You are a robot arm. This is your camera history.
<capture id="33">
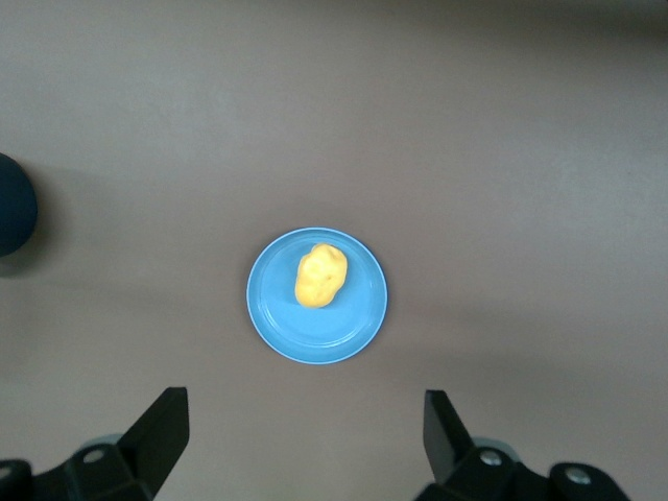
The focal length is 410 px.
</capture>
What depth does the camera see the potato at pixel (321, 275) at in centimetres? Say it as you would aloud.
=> Fifty-four centimetres.
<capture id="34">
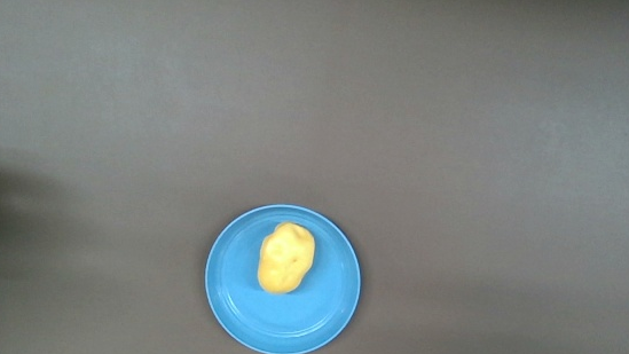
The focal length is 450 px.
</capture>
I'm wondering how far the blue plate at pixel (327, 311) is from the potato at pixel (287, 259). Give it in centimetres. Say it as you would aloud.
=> Eleven centimetres.
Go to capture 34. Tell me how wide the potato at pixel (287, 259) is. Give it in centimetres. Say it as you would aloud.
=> Seven centimetres.
